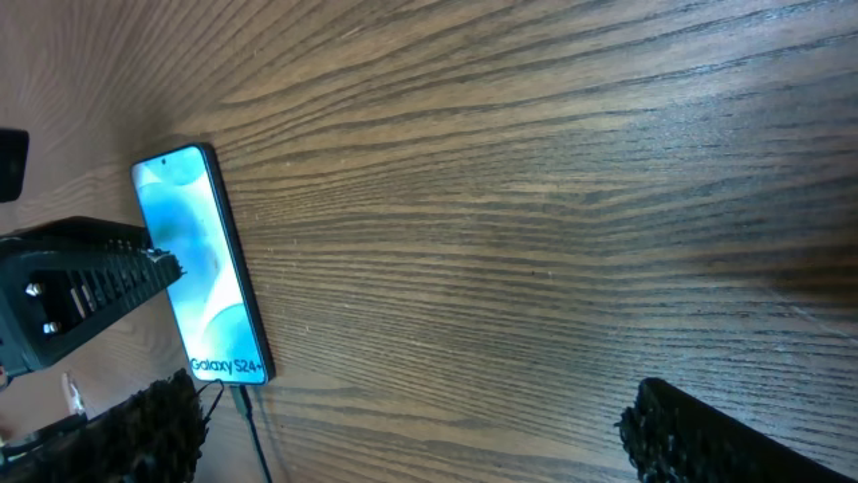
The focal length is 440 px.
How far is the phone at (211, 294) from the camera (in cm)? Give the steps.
True size ≈ 15.6 cm
Opposite edges: (169, 152), (237, 382)
Size in the image = √((237 − 169)² + (382 − 152)²) = 240 px
Distance = focal length × true size ÷ size in the image = 440 × 15.6 ÷ 240 = 28.6 cm
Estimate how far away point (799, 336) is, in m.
0.106
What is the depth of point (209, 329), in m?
0.295
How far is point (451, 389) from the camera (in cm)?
18.6
